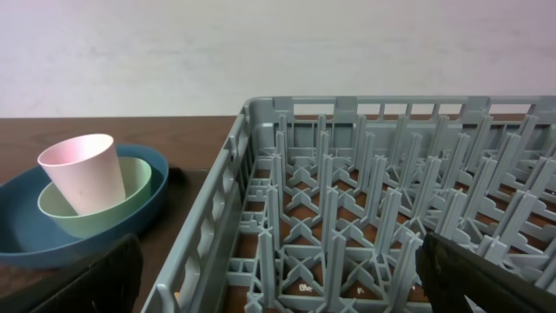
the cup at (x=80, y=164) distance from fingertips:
28.5 cm
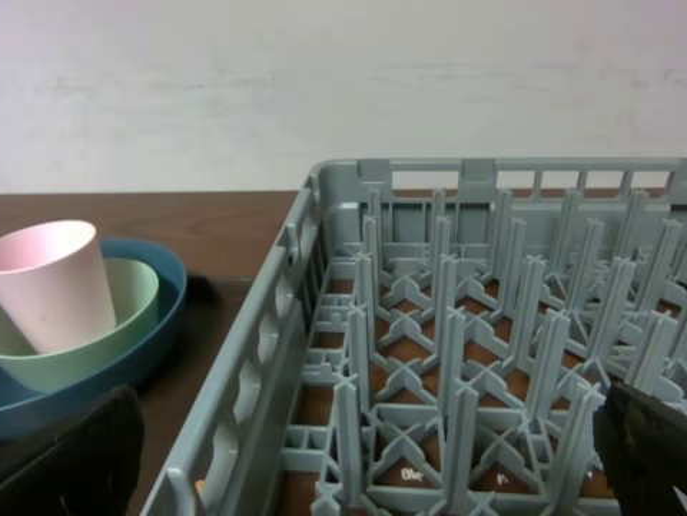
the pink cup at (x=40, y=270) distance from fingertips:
28.4 cm
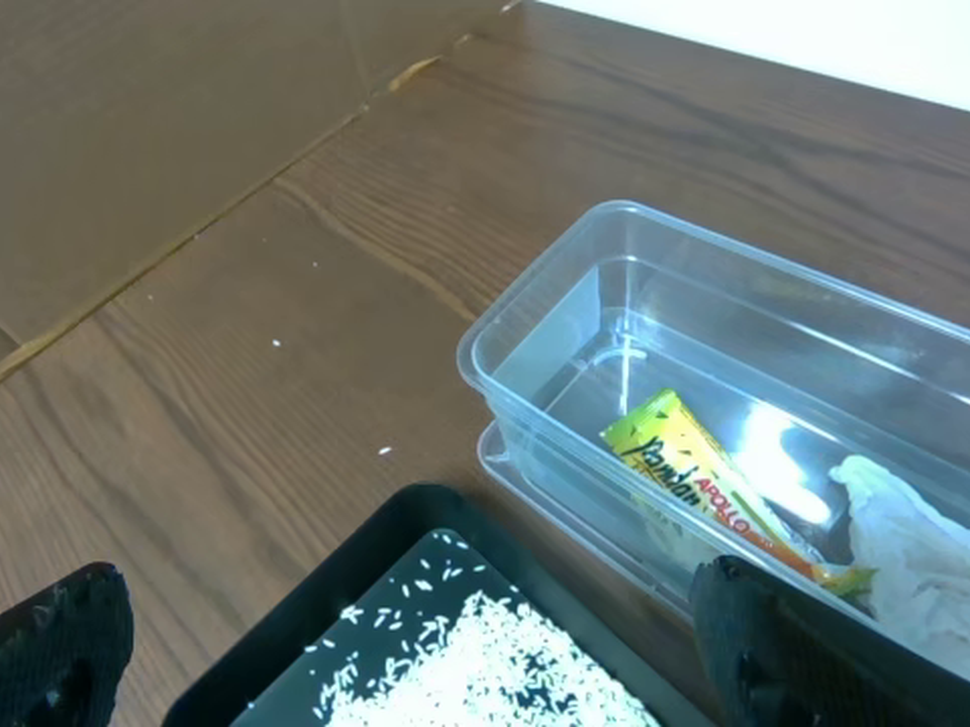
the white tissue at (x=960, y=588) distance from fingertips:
29.1 cm
